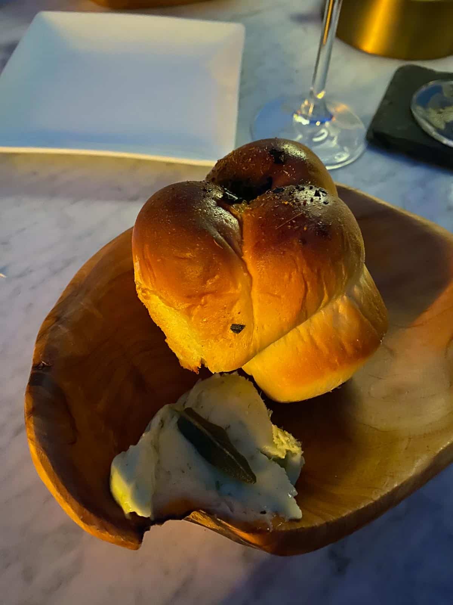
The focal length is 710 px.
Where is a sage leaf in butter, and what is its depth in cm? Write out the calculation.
Pixel: (214, 445)
Edge pixels: (176, 410), (255, 483)
Apparent size = √((255 − 176)² + (483 − 410)²) = 108 px
Real size ≈ 4.0 cm
Distance = focal length × real size ÷ apparent size = 710 × 4.0 ÷ 108 = 26.3 cm
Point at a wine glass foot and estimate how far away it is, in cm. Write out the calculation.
Pixel: (312, 132)
Edge pixels: (257, 114), (365, 145)
Apparent size = √((365 − 257)² + (145 − 114)²) = 112 px
Real size ≈ 7.0 cm
Distance = focal length × real size ÷ apparent size = 710 × 7.0 ÷ 112 = 44.4 cm
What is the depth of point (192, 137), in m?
0.416
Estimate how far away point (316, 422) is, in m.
0.294
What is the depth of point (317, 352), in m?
0.269
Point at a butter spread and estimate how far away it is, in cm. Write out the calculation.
Pixel: (194, 477)
Edge pixels: (110, 475), (299, 446)
Apparent size = √((299 − 110)² + (475 − 446)²) = 191 px
Real size ≈ 7.0 cm
Distance = focal length × real size ÷ apparent size = 710 × 7.0 ÷ 191 = 26.0 cm
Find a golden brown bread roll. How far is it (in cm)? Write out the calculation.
Pixel: (257, 270)
Edge pixels: (176, 184), (352, 371)
Apparent size = √((352 − 176)² + (371 − 184)²) = 257 px
Real size ≈ 9.4 cm
Distance = focal length × real size ÷ apparent size = 710 × 9.4 ÷ 257 = 26.0 cm
